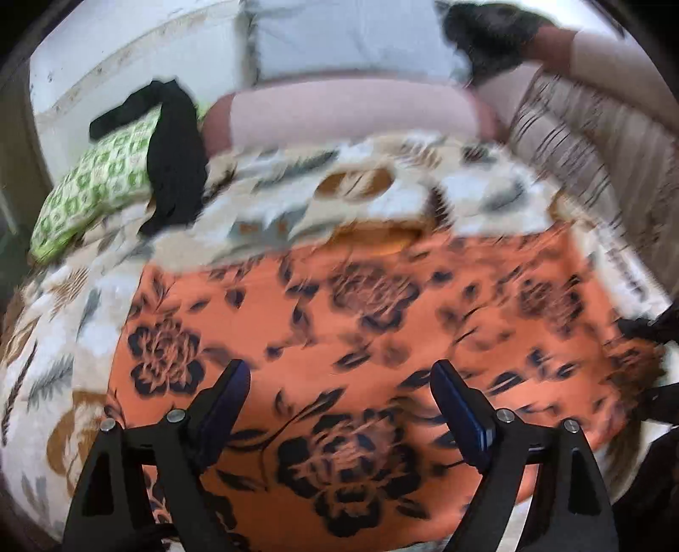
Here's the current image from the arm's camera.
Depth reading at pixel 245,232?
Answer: Looks like 33.2 cm.
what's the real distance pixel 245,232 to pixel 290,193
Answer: roughly 11.9 cm
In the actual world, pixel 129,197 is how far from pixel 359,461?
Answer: Estimated: 57.9 cm.
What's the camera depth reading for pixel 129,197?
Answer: Close to 37.6 cm.
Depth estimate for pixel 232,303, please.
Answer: Somewhere near 20.2 cm.
